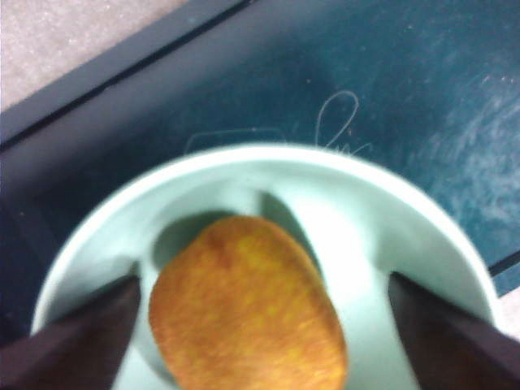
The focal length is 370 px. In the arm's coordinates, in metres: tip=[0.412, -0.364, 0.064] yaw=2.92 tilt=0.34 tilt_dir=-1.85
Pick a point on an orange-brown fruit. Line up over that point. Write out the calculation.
Orange-brown fruit: pixel (244, 305)
Where the gripper would land: (268, 284)
Offset right in the picture ≈ -0.008 m
Offset up in the picture ≈ -0.002 m
Picture right, in the arm's axes = (cos(yaw), sin(yaw)) = (cos(2.92), sin(2.92)) = (-0.976, 0.220)
Picture up, in the arm's axes = (-sin(yaw), cos(yaw)) = (-0.220, -0.976)
Move = offset right × picture right + offset up × picture up = -0.008 × (-0.976, 0.220) + (-0.002) × (-0.220, -0.976) = (0.008, 0.000) m
Goal = tip + move = (0.412, -0.364) + (0.008, 0.000) = (0.420, -0.364) m
Distance to move = √(0.008² + 0.000²) = 0.008 m
Lined up to begin with (within 0.02 m)? 0.008 < 0.02, so yes
